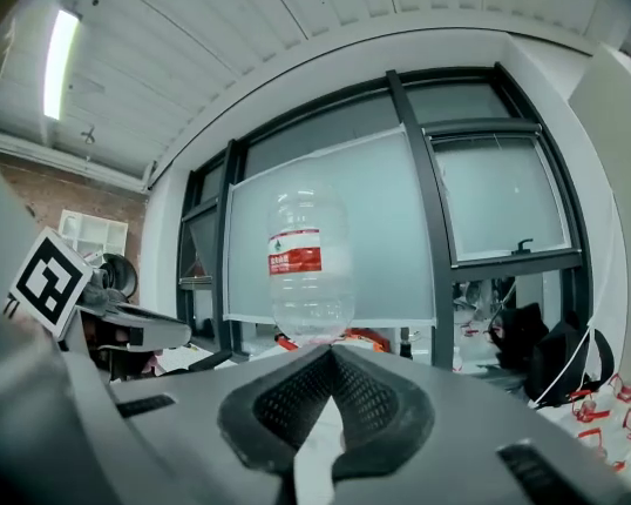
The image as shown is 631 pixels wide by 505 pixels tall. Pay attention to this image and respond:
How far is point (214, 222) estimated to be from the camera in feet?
5.641

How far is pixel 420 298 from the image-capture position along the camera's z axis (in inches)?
32.02

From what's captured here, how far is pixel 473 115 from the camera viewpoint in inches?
29.28

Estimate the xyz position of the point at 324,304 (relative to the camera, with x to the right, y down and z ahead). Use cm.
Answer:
(1.9, 12.2, 40.3)

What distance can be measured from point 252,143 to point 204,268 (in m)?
1.386

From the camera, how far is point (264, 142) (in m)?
1.628

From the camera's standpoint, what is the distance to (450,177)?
0.776 m

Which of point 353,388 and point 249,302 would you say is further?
point 249,302

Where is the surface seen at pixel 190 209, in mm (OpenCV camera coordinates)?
(-1602, -543, 2026)

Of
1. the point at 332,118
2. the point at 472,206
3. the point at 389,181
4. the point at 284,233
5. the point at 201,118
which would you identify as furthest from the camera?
the point at 201,118

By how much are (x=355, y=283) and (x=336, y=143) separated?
1.043m

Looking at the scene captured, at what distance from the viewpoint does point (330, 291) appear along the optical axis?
40.7 centimetres

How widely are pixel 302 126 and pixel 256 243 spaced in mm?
1121

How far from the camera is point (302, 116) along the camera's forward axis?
4.508 ft

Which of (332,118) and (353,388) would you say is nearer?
(353,388)

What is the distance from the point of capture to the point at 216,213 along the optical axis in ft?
5.083

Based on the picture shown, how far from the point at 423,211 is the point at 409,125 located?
554 mm

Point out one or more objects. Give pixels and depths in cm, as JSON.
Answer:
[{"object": "bottle", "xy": [306, 267], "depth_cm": 40.3}]
